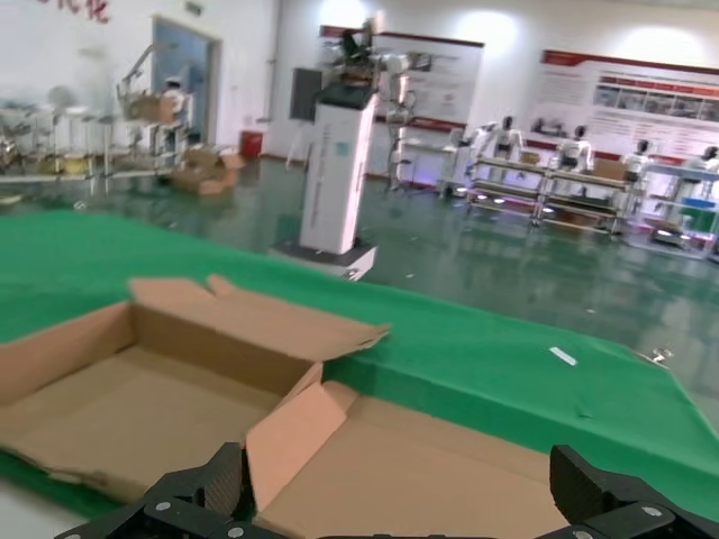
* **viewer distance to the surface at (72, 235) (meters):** 0.84
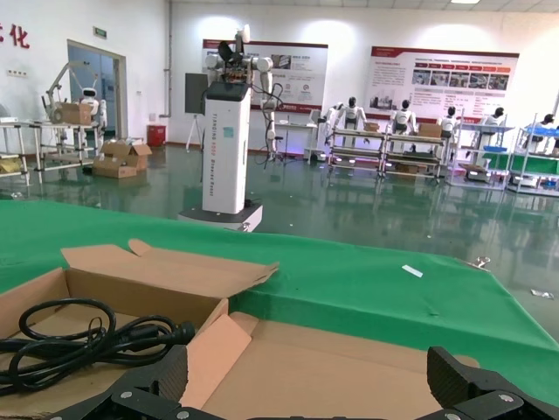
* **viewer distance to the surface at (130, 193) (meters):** 3.98
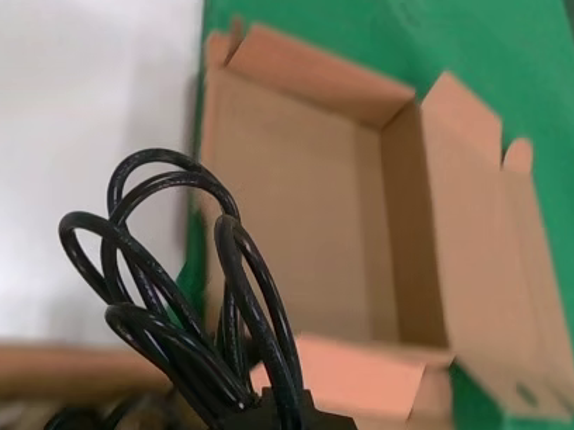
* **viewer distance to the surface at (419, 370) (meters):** 0.41
